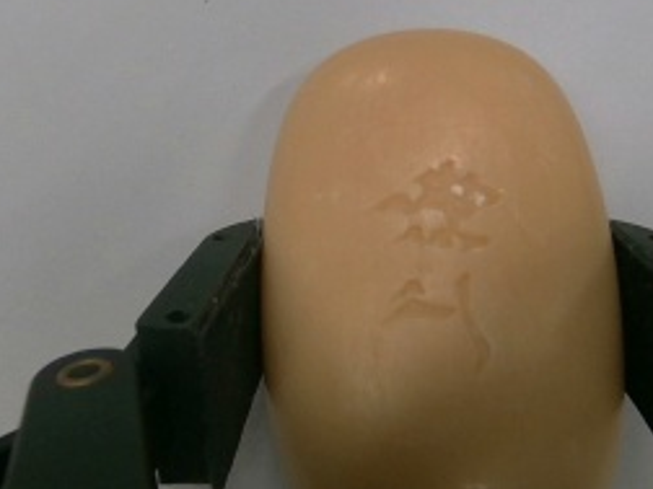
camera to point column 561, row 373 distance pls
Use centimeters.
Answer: 7.3 cm.
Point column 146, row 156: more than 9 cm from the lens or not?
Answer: Yes.
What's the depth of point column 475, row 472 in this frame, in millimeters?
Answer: 71 mm.
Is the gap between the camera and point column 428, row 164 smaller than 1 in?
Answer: No.
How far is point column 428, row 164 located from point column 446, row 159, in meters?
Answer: 0.003 m.
